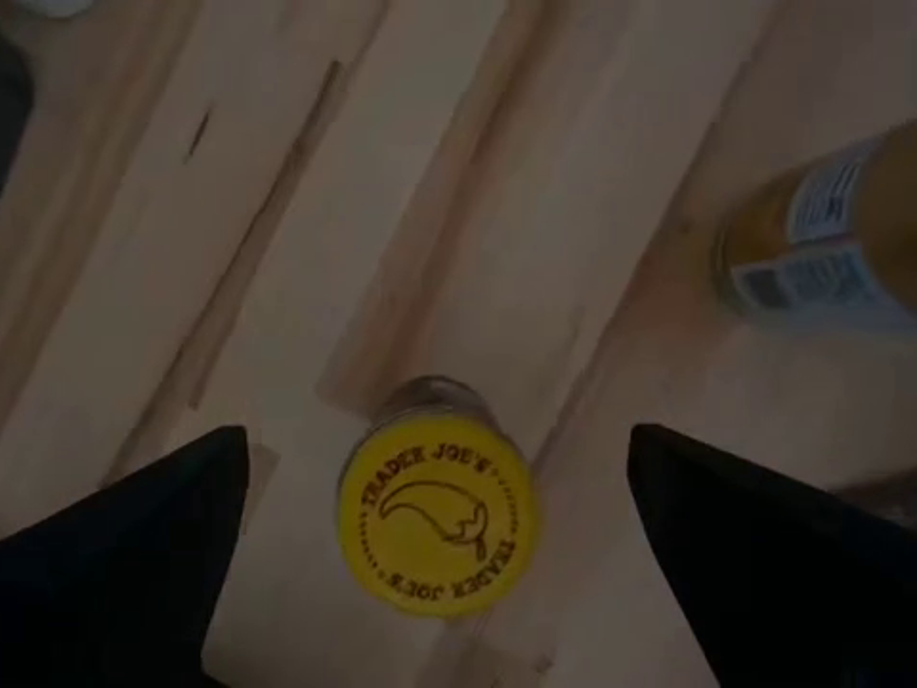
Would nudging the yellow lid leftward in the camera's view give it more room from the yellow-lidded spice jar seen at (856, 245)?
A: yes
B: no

A

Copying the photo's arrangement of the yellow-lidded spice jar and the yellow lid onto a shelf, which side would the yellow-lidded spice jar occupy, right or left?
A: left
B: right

B

